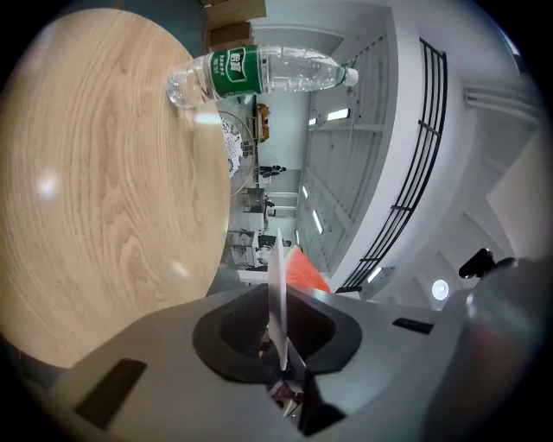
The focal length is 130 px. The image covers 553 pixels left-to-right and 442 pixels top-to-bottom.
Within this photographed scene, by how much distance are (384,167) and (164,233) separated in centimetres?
212.1

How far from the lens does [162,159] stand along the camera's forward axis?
152 mm

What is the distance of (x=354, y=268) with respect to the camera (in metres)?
2.84

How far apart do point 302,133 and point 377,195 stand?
16.834ft

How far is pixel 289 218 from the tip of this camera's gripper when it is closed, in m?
5.74

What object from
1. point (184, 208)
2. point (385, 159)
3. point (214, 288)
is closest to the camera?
point (184, 208)

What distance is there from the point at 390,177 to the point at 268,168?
5.34 meters

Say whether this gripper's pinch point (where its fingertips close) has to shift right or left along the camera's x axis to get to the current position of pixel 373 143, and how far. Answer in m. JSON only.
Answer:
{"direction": "right", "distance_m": 1.689}

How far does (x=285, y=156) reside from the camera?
5898 mm

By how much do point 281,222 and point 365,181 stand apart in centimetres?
403.4

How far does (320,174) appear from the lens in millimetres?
4241

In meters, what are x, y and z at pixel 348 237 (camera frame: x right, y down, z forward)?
(1.381, 0.323, 2.217)

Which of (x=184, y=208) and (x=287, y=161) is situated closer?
(x=184, y=208)

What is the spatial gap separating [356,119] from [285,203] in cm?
437.7

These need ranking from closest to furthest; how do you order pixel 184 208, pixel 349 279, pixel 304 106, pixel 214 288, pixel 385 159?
pixel 184 208
pixel 385 159
pixel 214 288
pixel 349 279
pixel 304 106

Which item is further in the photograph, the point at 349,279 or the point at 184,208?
the point at 349,279

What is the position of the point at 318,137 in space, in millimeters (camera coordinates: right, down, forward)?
(1662, -3126, 4286)

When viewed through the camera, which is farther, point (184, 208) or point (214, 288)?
point (214, 288)

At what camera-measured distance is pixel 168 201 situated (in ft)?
0.58

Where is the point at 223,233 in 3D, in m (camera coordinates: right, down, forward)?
(-0.160, 0.041, 0.395)

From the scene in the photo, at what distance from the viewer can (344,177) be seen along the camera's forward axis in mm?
2780

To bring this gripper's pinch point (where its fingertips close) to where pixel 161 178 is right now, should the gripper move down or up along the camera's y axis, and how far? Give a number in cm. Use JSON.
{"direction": "up", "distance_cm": 11.8}

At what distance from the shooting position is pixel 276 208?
6.02m

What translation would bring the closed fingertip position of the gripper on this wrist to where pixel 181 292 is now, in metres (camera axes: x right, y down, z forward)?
(-0.179, 0.080, 0.084)

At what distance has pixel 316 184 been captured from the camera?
4330 mm

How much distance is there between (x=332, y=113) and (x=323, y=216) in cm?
284.2

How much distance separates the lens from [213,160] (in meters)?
0.32
